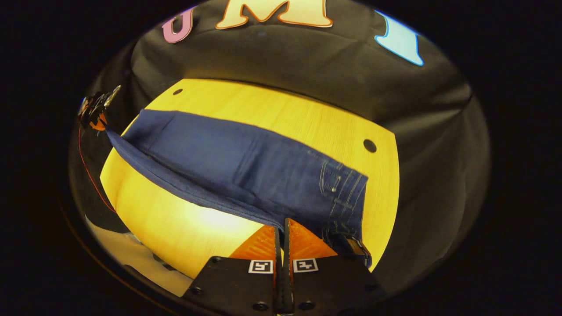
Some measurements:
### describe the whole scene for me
A wide fisheye view shows a pair of dark blue jeans laid across a yellow wooden tabletop, with a gripper with orange fingers and black-and-white markers at the bottom. Another device with orange parts is at the far left, by the end of the jeans. Behind the table is a dark cloth backdrop with large colored letters along the top.

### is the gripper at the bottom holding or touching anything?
Its orange fingers are at the near edge of the dark blue jeans and look to be touching or gripping them.

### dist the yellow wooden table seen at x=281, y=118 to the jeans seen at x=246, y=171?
0.221 m.

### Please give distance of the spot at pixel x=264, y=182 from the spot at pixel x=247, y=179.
0.038 m.

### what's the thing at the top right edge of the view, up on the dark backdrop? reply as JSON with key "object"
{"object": "light blue letter"}

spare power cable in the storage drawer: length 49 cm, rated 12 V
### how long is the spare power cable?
The spare power cable is 49 cm long.

